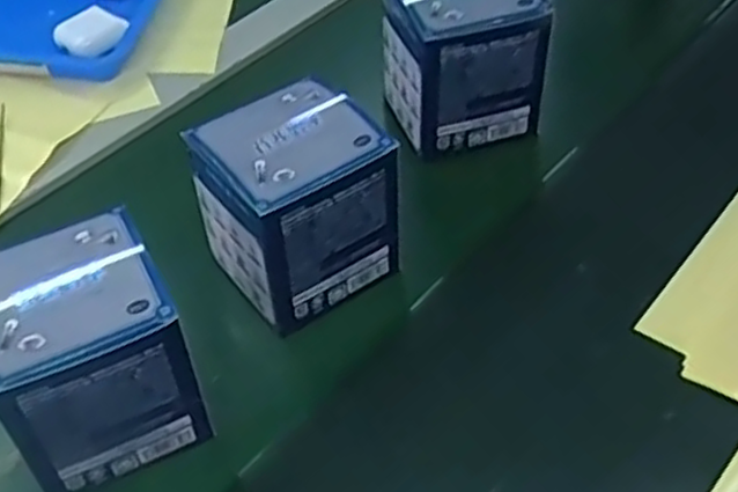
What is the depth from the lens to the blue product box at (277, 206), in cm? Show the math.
Edges: (260, 98), (349, 298)
Physical span parallel to the image plane ~ 11.6 cm
Span in pixels = sqrt((349 - 260)**2 + (298 - 98)**2) = 219 px
Focal length ~ 830 px
Depth = focal length * physical span / span in pixels = 830 * 11.6 / 219 = 44.0 cm
